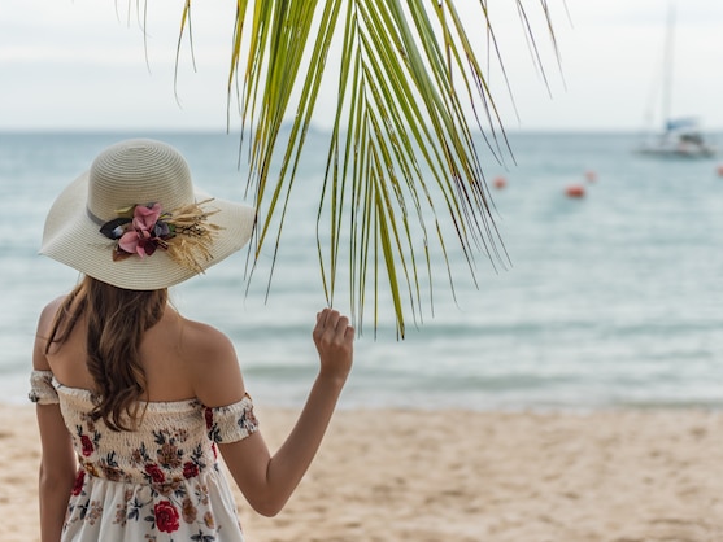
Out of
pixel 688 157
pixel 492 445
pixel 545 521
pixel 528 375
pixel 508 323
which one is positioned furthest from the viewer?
pixel 688 157

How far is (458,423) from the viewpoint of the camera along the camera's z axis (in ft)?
24.4

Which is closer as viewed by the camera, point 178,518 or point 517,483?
point 178,518

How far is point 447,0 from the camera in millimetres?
1051

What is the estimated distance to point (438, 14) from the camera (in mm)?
1043

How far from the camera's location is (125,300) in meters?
1.60

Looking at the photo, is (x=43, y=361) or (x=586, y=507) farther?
(x=586, y=507)

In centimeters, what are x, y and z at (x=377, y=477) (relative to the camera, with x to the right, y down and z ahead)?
(10, 128, 601)

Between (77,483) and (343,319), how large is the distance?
626mm

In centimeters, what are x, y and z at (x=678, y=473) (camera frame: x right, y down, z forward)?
(197, 126, 603)

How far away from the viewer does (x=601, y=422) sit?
7539mm

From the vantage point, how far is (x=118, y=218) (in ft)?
5.37

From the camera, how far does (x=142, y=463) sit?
1657 millimetres

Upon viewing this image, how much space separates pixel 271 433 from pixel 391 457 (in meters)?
1.09

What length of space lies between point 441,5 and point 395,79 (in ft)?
0.31

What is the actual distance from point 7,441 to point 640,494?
4079mm

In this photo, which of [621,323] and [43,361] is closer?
[43,361]

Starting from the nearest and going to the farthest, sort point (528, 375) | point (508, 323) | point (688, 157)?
point (528, 375) → point (508, 323) → point (688, 157)

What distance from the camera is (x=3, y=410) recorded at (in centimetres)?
767

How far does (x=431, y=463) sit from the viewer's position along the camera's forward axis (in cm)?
633

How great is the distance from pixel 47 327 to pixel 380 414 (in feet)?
20.5

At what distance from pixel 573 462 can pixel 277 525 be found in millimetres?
2246

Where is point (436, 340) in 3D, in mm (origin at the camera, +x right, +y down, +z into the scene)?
(868, 801, 11222)
